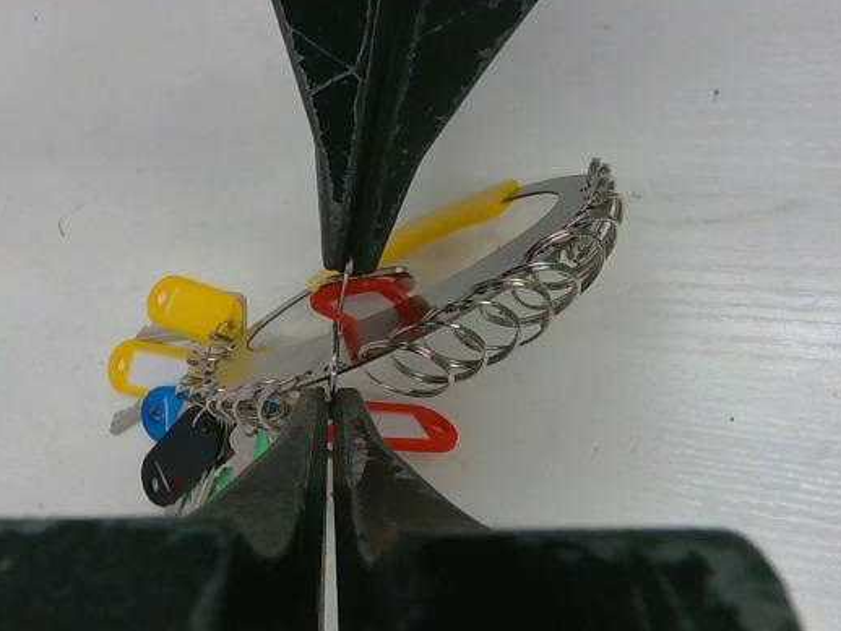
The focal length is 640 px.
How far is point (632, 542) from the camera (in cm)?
3.3
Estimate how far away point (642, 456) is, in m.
0.184
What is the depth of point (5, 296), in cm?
29.6
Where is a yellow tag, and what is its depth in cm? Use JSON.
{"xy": [185, 305], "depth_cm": 25.2}
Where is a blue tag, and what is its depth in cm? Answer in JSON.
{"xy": [159, 411], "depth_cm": 24.3}
